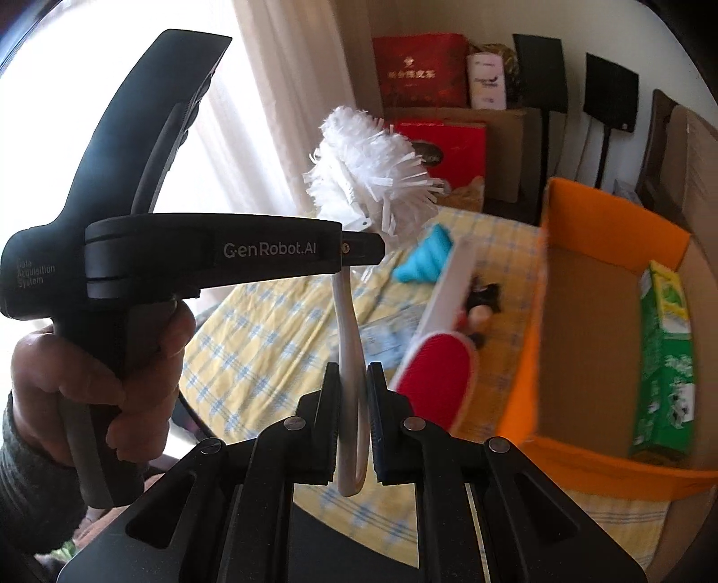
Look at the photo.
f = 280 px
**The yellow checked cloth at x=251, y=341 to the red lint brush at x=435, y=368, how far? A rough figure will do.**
201 mm

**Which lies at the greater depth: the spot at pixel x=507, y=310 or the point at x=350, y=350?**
the spot at pixel x=507, y=310

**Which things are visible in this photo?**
The view includes a hand holding a black gripper device, a white-bristled brush, a checked tablecloth, a red and white object, a blue object, an orange-edged box with a green carton inside, red packages, two black panels on stands and a curtain.

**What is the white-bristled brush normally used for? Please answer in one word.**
Cleaning

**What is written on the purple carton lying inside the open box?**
The carton inside the open box is green, not purple, and its writing is not clearly legible.

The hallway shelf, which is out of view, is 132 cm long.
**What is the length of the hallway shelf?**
132 cm

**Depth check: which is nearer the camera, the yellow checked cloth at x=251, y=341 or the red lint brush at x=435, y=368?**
the red lint brush

